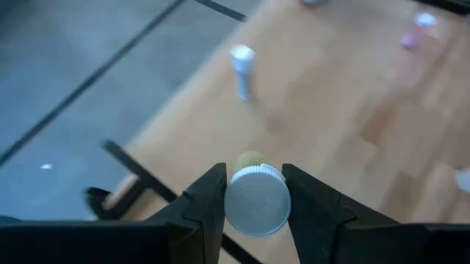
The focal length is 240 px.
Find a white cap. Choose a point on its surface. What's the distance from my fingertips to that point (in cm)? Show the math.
Where the fingertips would meet: at (258, 175), depth ≈ 11.0 cm
White cap: at (257, 202), depth ≈ 8.9 cm
Forward = object depth - fingertip depth = 8.9 - 11.0 = -2.1 cm
Right of the fingertips ≈ -0.2 cm
Down from the fingertips ≈ 0.6 cm
Distance = √(forward² + right² + down²) = √((-2.1)² + (-0.2)² + 0.6²) = 2.2 cm
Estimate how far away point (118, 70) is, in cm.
163.7
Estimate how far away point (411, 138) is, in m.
0.40
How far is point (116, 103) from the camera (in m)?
1.52
